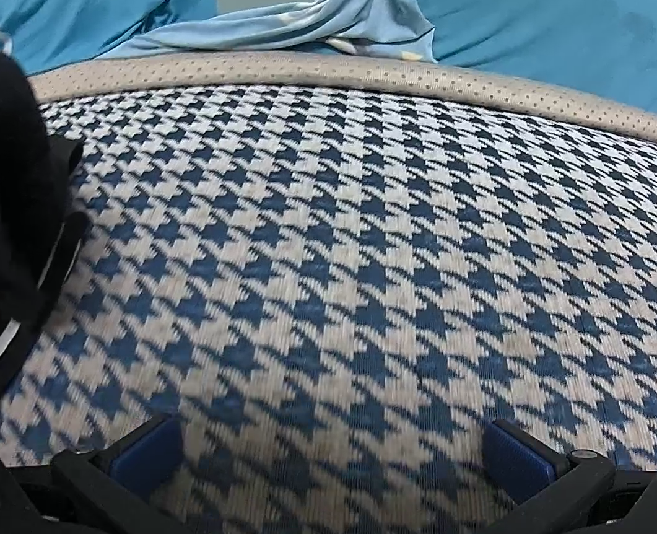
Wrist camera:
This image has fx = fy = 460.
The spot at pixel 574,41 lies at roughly 32.7 cm from the camera.
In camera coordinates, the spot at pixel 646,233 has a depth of 25.4 cm.
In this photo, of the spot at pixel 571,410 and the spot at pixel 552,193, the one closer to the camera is the spot at pixel 571,410.
